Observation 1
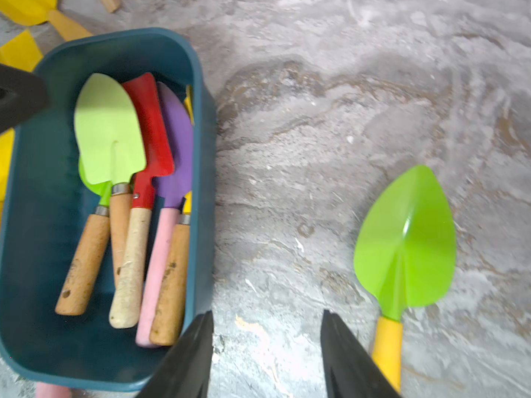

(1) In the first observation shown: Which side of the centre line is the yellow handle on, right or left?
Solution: right
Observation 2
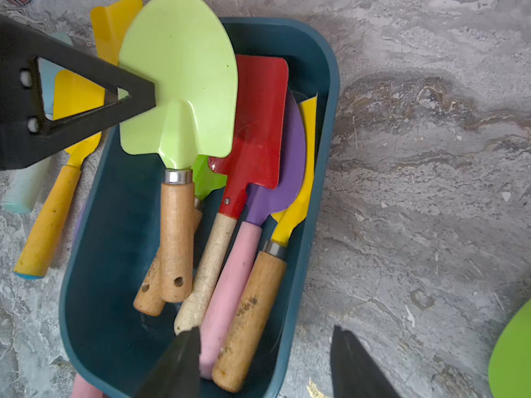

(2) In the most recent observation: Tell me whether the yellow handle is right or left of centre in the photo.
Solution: left
